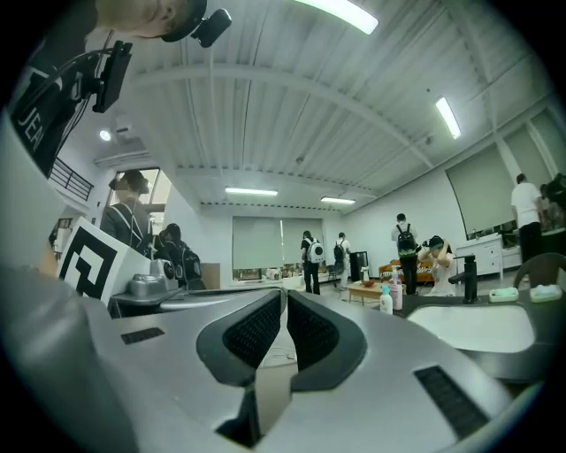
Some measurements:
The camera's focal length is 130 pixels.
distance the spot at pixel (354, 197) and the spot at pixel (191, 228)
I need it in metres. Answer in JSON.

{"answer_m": 5.473}

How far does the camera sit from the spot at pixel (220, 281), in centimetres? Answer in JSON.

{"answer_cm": 367.8}

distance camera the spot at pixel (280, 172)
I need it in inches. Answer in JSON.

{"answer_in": 112.3}

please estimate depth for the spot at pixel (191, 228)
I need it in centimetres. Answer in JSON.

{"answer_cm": 375.3}

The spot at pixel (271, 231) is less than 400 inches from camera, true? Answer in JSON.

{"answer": true}

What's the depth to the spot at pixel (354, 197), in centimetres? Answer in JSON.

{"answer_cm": 422.3}

